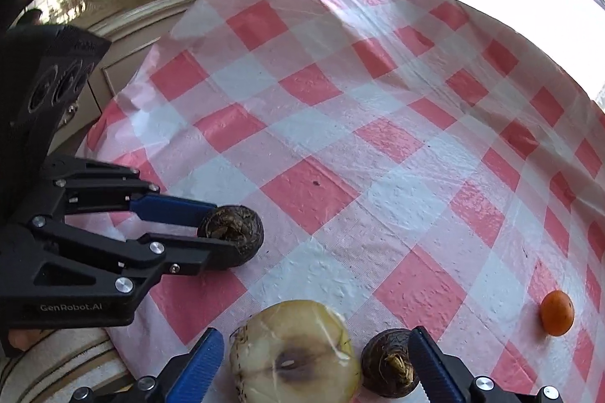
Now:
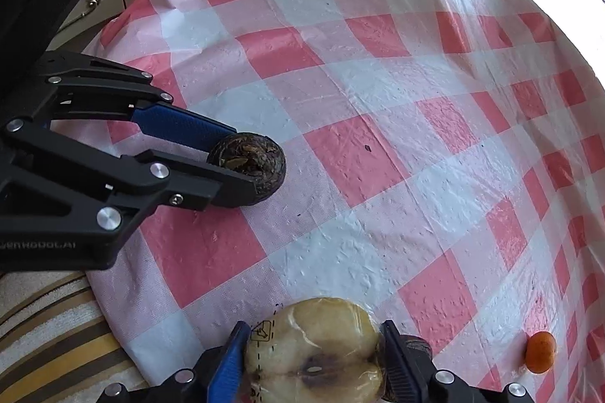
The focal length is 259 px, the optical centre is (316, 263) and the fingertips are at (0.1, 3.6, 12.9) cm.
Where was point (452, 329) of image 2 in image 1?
[444, 317]
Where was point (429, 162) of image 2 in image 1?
[376, 177]
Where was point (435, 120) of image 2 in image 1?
[375, 140]
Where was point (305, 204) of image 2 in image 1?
[271, 242]
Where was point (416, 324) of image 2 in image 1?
[401, 321]
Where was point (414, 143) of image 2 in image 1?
[359, 166]
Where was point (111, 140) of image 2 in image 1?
[113, 223]
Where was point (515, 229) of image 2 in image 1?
[486, 208]
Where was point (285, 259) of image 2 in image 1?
[263, 289]
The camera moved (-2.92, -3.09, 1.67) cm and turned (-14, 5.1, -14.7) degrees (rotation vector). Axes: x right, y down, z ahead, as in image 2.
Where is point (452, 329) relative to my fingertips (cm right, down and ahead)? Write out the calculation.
In image 1: (444, 317)
Lens distortion: noticeable, but triangulation still works here
With the camera's turn undone = (444, 317) rotated by (14, -5.1, 14.7) degrees = (404, 278)
Parallax in y = 278 - 329 = -51 px
Pixels from centre = 278 - 263 = 15 px
Depth = (focal length × move down - pixels from centre × move ahead) / parallax = (259 × (-3.09) - 15 × 1.67) / (-51) = (-800.31 - 25.05) / (-51) = -825.36 / (-51) = 16.2 cm
Right of the camera ≈ 9.7 cm
Down from the camera ≈ 4.8 cm
Offset = (right, down, depth) - fingertips = (9.7, 4.8, 16.2) - (0.1, 3.6, 12.9) = (9.6, 1.2, 3.3) cm
If I closed now, would that point be between the fingertips? no
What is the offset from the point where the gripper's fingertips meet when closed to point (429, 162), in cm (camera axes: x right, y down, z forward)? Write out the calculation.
In image 1: (376, 177)
Lens distortion: too large to triangulate
Depth by eye ≈ 17.2 cm
Right of the camera ≈ 8.6 cm
Down from the camera ≈ -7.6 cm
Offset = (right, down, depth) - fingertips = (8.6, -7.6, 17.2) - (0.1, 3.6, 12.9) = (8.5, -11.2, 4.3) cm
If I closed now, would that point be between the fingertips? no
